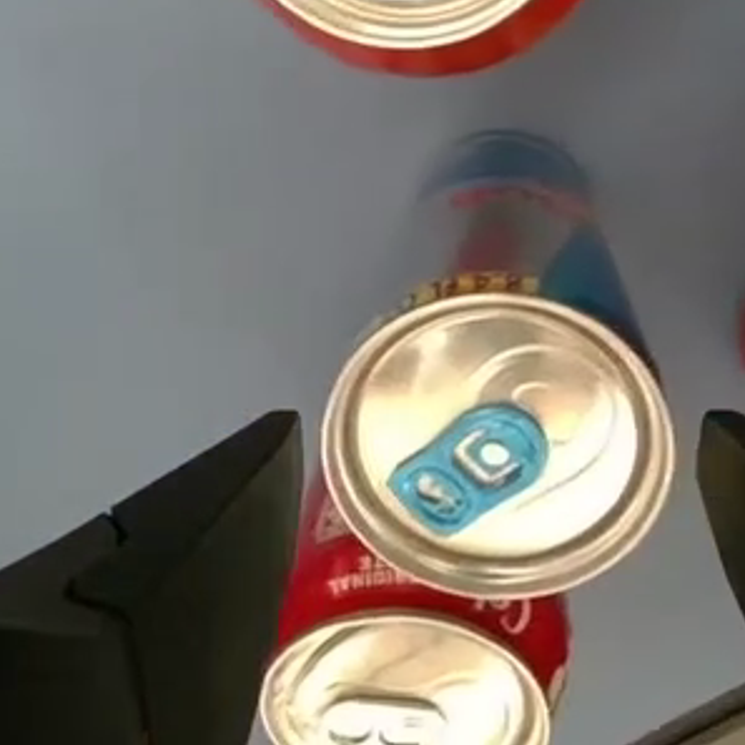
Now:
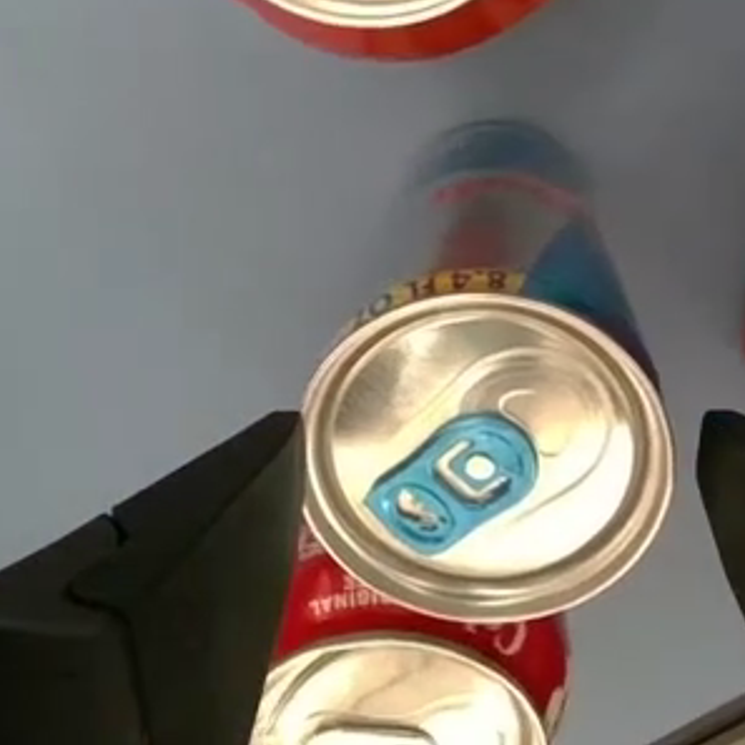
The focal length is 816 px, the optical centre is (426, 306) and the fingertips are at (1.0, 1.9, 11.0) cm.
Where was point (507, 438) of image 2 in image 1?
[520, 426]
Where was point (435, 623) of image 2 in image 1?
[448, 599]
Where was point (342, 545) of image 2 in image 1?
[365, 525]
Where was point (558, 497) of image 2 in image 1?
[565, 483]
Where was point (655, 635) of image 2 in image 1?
[652, 631]
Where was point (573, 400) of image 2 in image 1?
[581, 392]
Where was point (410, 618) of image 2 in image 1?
[423, 595]
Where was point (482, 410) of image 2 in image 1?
[498, 400]
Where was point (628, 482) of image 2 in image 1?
[631, 469]
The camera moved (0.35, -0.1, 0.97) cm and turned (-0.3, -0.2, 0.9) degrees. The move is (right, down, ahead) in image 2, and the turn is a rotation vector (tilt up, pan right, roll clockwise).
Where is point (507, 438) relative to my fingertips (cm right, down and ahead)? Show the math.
Same point in image 1: (520, 426)
Lens distortion: small
Without the rotation = (520, 426) rotated by (0.3, 0.2, -0.9) degrees = (525, 420)
Shift in x = 525 − 507 = 18 px
Pixels from centre = 525 − 426 = 99 px
Depth = (focal length × move right − pixels from centre × move ahead) ÷ shift = (816 × 0.35 − 99 × 0.97) ÷ 18 = (285.6 − 96.03) ÷ 18 = 189.57 ÷ 18 = 10.5 cm
Right of the camera = (x − centre x) × depth ÷ focal length = (507 − 426) × 10.5 ÷ 816 = 1.0 cm
Down from the camera = (y − centre y) × depth ÷ focal length = (438 − 306) × 10.5 ÷ 816 = 1.7 cm
From the fingertips = (right, down, depth) − fingertips = (1.0, 1.7, 10.5) − (1.0, 1.9, 11.0) = (0.0, -0.2, -0.5) cm
Would the fingertips close on that exact spot? yes
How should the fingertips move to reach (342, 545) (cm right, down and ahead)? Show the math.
Same point in image 1: (365, 525)
Lens distortion: small
Without the rotation = (365, 525) rotated by (0.3, 0.2, -0.9) degrees = (371, 521)
Shift in x = 371 − 342 = 29 px
Pixels from centre = 371 − 426 = -55 px
Depth = (focal length × move right − pixels from centre × move ahead) ÷ shift = (816 × 0.35 − (-55) × 0.97) ÷ 29 = (285.6 − (-53.35)) ÷ 29 = 338.95 ÷ 29 = 11.7 cm
Right of the camera = (x − centre x) × depth ÷ focal length = (342 − 426) × 11.7 ÷ 816 = -1.2 cm
Down from the camera = (y − centre y) × depth ÷ focal length = (545 − 306) × 11.7 ÷ 816 = 3.4 cm
From the fingertips = (right, down, depth) − fingertips = (-1.2, 3.4, 11.7) − (1.0, 1.9, 11.0) = (-2.2, 1.5, 0.7) cm
Would the fingertips close on that exact spot? maybe
